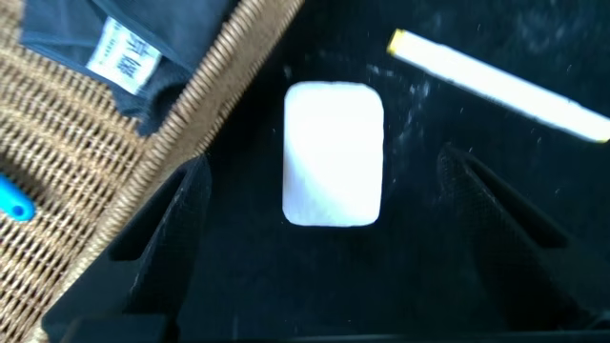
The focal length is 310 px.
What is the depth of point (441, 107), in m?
0.201
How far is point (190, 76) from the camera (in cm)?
15.5
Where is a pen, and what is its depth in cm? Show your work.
Pixel: (496, 81)
Opposite edges: (494, 102), (507, 72)
Size in the image = sqrt((507 - 494)^2 + (102 - 72)^2) = 33 px
True size: about 2.0 cm
Distance = focal length * true size / size in the image = 310 * 2.0 / 33 = 18.8 cm
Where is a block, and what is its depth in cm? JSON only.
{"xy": [334, 152], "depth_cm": 18.1}
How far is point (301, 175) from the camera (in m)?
0.181
